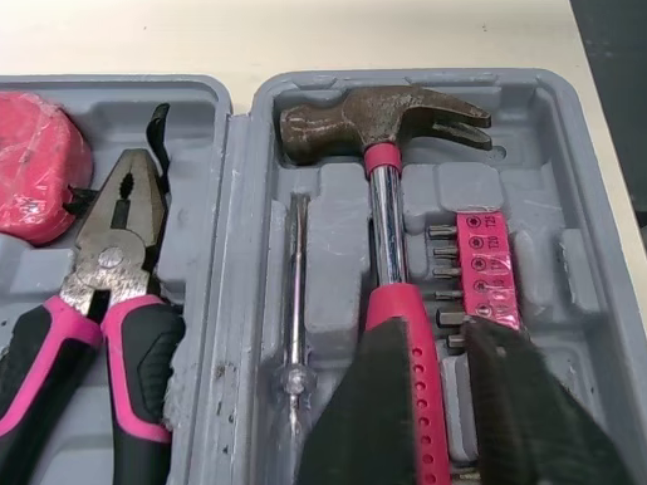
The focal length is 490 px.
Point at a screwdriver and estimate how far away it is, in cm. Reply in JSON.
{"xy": [295, 380], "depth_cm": 14.1}
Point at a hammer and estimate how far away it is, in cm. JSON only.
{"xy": [373, 119], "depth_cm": 17.5}
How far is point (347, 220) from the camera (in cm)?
16.2
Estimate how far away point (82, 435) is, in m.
0.136
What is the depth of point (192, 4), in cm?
23.5
